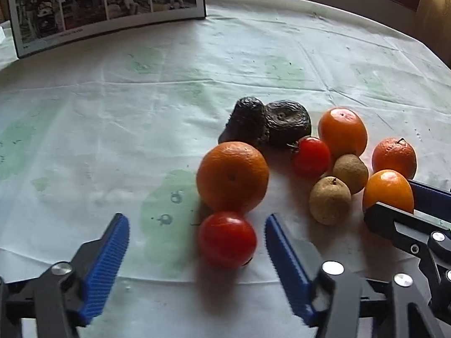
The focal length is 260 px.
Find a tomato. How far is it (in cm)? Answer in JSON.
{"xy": [226, 240], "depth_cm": 11.1}
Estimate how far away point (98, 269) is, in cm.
7.7
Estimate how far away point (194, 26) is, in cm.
33.1
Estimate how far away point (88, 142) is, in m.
0.181
